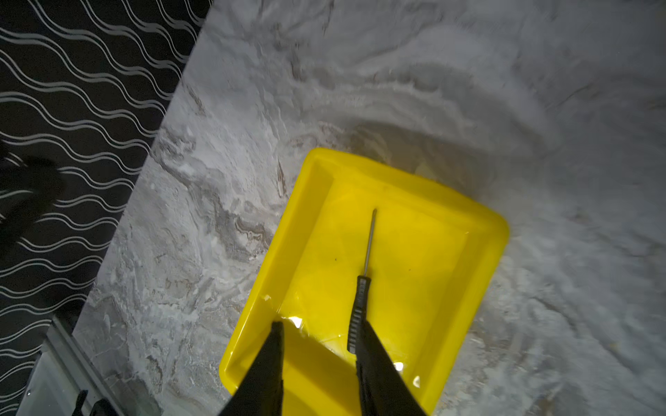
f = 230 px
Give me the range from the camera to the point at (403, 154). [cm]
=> 28.3 centimetres
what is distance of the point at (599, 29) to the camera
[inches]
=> 9.4 inches
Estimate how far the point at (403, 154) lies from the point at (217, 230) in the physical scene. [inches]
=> 11.4 inches
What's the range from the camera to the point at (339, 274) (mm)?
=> 282 millimetres
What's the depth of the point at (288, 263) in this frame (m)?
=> 0.271 metres
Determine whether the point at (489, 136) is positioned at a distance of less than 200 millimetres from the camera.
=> No
